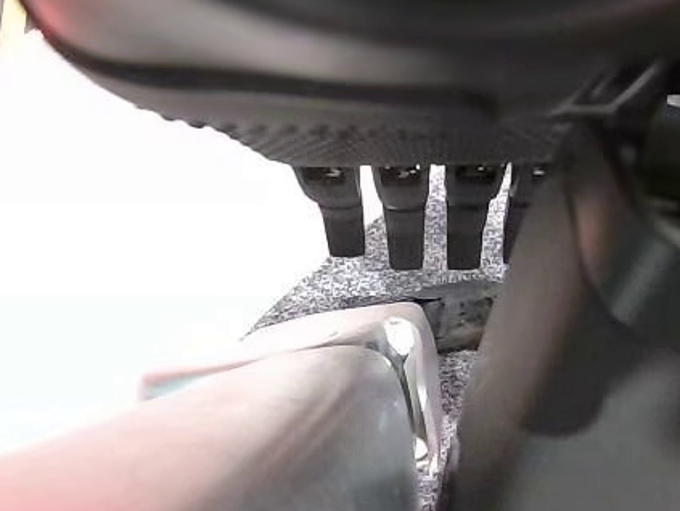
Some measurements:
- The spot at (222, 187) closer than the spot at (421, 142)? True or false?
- False.
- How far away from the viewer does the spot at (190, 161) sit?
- Approx. 55.5 cm.
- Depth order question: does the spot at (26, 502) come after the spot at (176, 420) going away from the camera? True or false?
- False.
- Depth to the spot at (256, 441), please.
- Approx. 7.5 cm.
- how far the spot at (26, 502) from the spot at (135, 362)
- Approx. 48.7 cm.
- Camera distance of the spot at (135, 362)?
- Approx. 53.5 cm.
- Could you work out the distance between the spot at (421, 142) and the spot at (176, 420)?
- Approx. 7.9 cm.
